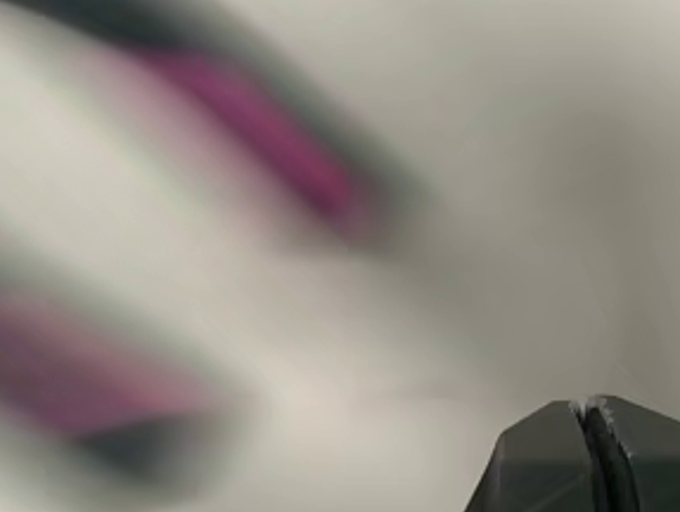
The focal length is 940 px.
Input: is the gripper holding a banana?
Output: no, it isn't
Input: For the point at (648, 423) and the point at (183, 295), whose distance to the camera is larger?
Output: It would be the point at (183, 295).
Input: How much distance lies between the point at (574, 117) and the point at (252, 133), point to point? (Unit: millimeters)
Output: They're about 44 mm apart.
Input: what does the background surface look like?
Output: it's a plain, pale greyish-beige surface with nothing printed on it that i can make out.
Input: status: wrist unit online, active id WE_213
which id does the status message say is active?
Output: the active id is WE_213.
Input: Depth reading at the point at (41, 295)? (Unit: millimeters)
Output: Roughly 119 mm from the viewpoint.
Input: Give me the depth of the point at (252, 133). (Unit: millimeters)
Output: About 127 mm from the camera.
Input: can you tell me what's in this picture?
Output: two very blurry pink-purple and dark shapes show up on the left against a pale background, with the dark tip of a gripper at the bottom right.
